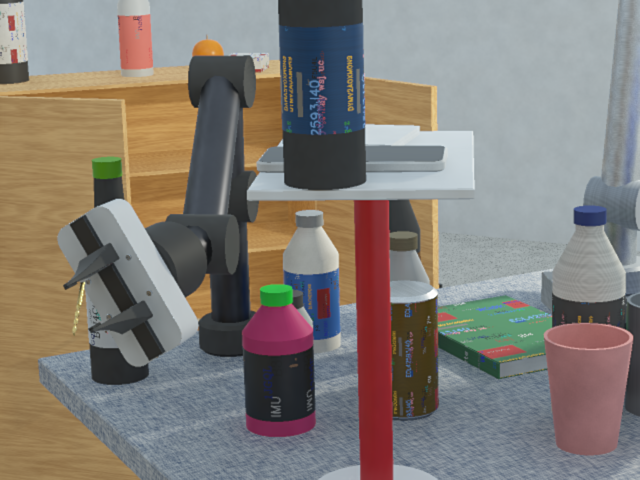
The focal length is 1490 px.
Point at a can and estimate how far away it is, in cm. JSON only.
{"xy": [414, 350], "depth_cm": 139.0}
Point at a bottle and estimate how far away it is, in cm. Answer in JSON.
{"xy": [315, 277], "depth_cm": 159.5}
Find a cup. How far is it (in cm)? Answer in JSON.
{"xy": [587, 384], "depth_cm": 129.1}
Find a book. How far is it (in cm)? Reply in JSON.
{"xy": [495, 335], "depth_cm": 160.1}
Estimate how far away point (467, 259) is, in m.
4.966
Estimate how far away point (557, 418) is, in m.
1.323
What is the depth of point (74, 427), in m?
2.845
